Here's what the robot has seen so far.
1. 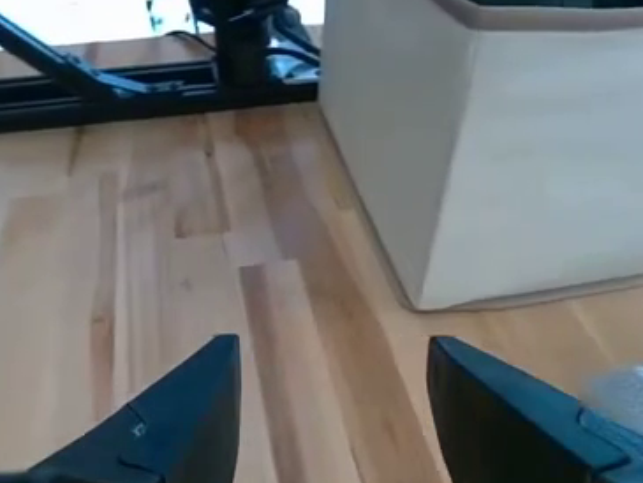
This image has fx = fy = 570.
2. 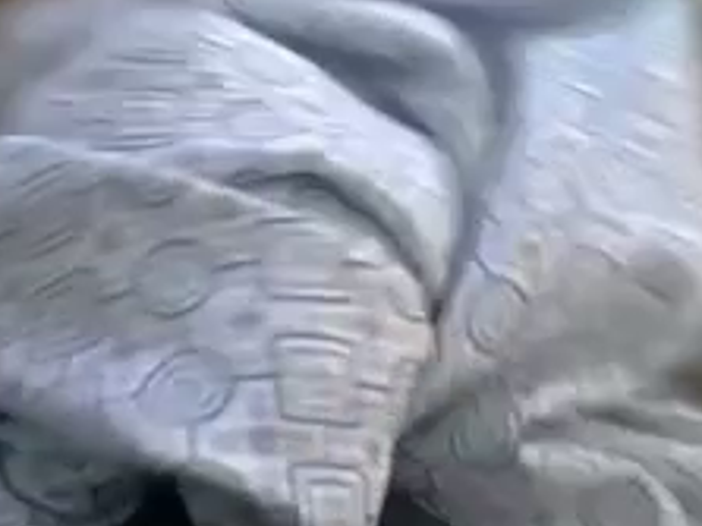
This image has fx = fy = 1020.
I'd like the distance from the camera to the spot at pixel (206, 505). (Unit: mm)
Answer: About 79 millimeters.
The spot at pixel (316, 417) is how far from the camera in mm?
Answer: About 81 millimeters.
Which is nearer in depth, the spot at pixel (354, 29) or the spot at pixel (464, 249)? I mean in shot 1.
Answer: The spot at pixel (464, 249).
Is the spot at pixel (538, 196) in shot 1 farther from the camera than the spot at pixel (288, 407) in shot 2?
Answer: Yes.
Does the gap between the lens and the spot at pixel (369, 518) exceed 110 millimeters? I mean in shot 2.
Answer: No.
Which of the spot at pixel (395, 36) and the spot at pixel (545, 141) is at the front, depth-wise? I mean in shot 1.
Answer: The spot at pixel (545, 141).
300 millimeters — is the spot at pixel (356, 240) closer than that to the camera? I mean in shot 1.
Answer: No.
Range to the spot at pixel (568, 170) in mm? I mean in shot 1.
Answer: About 323 millimeters.
